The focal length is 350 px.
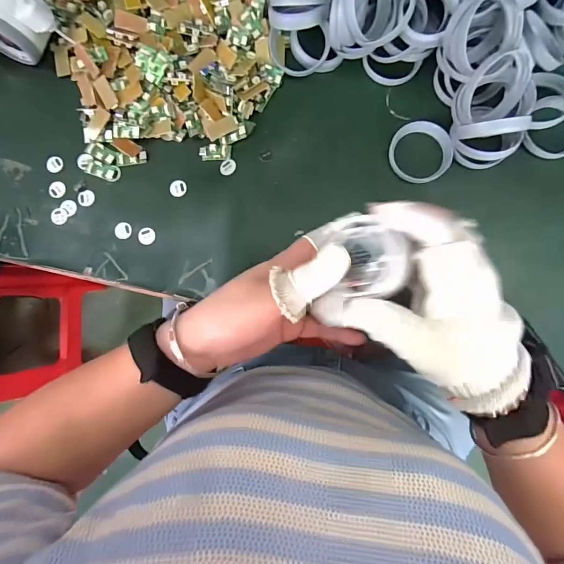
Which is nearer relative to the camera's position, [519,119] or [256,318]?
[256,318]

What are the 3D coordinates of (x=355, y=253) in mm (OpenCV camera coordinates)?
(50, -20, 241)

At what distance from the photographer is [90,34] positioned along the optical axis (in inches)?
14.67

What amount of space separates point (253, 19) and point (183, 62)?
83 mm

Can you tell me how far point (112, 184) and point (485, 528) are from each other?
0.417 meters

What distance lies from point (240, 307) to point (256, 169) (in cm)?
18.4

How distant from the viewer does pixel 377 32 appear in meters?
0.330

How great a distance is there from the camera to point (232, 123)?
0.355 metres

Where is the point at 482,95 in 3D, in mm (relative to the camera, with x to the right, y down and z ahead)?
(200, -186, 351)

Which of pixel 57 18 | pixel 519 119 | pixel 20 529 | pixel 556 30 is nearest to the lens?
pixel 20 529

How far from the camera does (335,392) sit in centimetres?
36.0

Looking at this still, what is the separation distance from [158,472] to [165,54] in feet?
1.240

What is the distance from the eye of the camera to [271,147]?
1.172 feet

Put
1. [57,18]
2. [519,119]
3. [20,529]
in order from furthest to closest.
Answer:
[57,18]
[519,119]
[20,529]

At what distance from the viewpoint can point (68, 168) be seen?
1.232ft

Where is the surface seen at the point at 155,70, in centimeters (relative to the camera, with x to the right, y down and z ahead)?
(-12.8, -21.6, 35.9)

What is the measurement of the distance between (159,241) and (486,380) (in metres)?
0.308

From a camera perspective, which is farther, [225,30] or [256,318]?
[225,30]

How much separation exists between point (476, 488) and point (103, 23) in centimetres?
53.1

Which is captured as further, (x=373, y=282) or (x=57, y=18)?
(x=57, y=18)

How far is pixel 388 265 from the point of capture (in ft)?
0.765

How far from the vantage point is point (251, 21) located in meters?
0.361

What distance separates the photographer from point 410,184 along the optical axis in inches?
14.11
